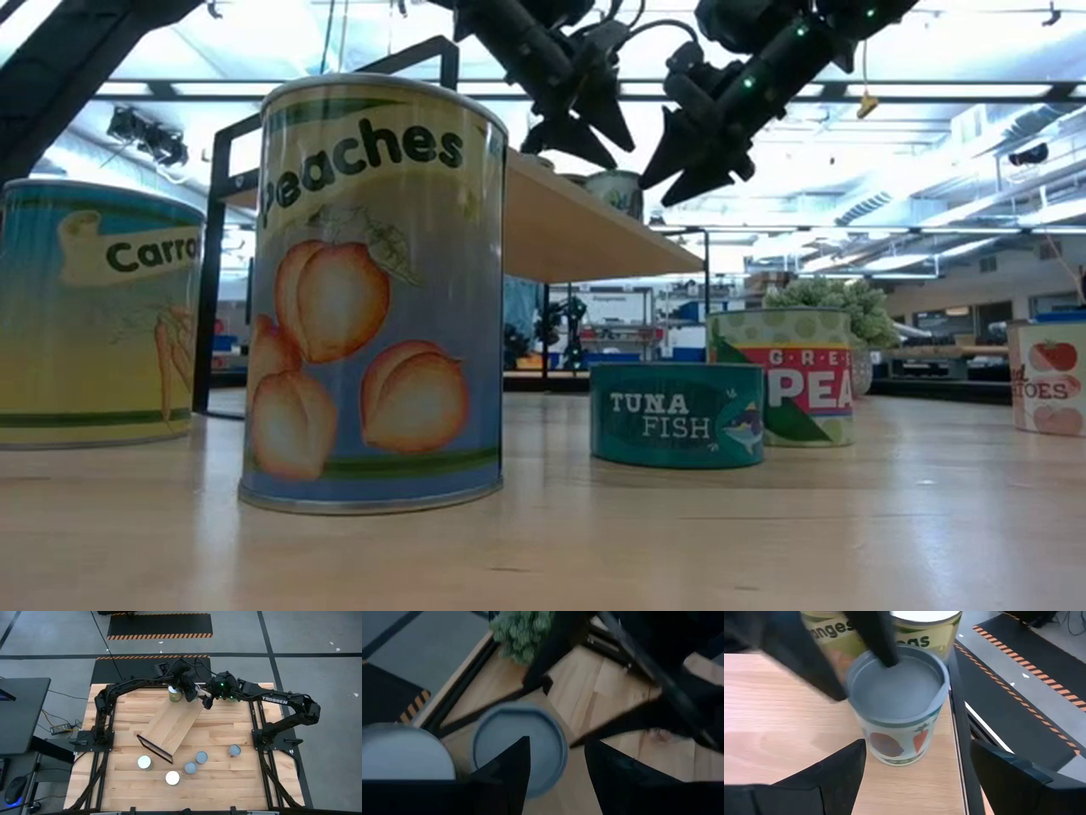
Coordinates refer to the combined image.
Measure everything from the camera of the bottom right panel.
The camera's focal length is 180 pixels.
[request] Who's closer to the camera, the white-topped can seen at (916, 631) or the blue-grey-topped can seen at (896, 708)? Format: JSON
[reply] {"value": "blue-grey-topped can"}
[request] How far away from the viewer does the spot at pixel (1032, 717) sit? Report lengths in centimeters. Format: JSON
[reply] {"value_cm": 133.2}
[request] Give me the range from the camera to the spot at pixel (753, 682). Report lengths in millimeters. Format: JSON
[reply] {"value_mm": 223}
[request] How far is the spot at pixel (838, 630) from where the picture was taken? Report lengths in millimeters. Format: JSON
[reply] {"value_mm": 141}
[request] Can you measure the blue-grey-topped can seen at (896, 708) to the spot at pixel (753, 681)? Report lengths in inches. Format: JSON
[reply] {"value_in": 8.7}
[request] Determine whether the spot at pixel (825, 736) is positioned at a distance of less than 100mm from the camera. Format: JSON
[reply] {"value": false}
